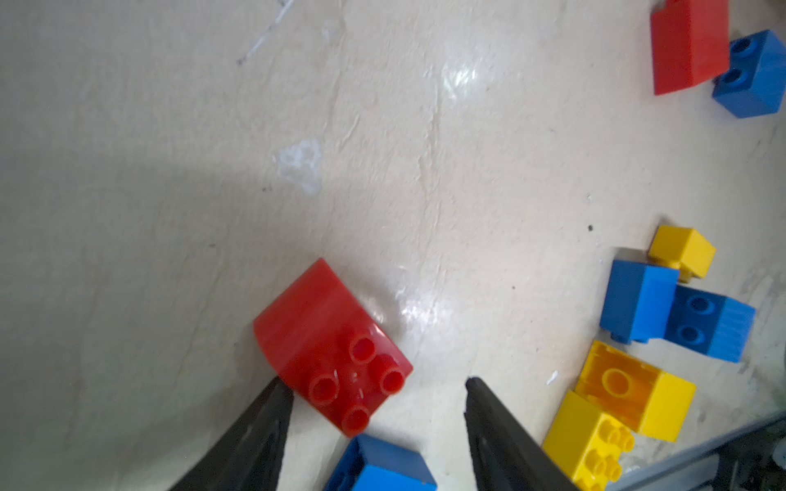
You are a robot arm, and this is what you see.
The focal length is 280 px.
In OpenGL-style texture coordinates with v = 0 at the bottom of the image, which has the smaller v, the blue brick at x=640, y=292 or the blue lego at x=378, y=466?

the blue lego

Were the wrist camera rolled upside down about its lens axis, would the blue lego at x=378, y=466 show up to the right or left of the blue brick at x=640, y=292?

right

If the yellow brick at x=648, y=397 were stacked directly on top of the blue lego at x=378, y=466, which way would the yellow brick at x=648, y=397 have to shift sideways in the image: left or right?

left

If the image is revealed gradually from the bottom up, which of the blue brick at x=640, y=292 or the yellow brick at x=648, y=397 appears last?

the blue brick

On a centred gripper, which side is a bumper pad against the blue brick at x=640, y=292 least needed, right or left?

left

